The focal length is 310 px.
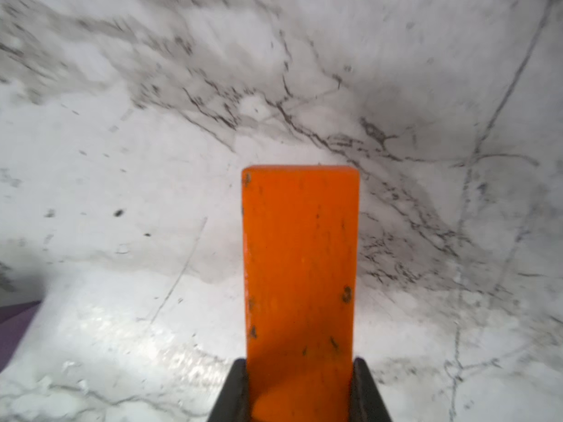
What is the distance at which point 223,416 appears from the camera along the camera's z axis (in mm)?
72

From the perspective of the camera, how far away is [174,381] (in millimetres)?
148

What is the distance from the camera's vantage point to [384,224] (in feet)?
0.432

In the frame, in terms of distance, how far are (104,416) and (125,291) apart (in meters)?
0.059

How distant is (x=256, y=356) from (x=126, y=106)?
0.111 m

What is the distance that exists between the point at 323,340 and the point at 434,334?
8.5 cm

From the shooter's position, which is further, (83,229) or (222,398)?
(83,229)

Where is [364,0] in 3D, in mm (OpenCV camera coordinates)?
(34, -80, 122)

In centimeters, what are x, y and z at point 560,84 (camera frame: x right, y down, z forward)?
(11.6, -4.9, 12.0)

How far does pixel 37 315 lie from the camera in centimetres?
14.9

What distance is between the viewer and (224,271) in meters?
0.140

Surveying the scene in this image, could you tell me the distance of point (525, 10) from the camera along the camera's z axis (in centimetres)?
11.8

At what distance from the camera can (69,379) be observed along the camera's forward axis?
0.498 feet

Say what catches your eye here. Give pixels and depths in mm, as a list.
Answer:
- orange bar (301, 263): 76 mm

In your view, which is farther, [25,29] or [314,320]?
[25,29]

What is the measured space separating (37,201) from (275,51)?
0.396ft

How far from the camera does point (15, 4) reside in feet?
0.436
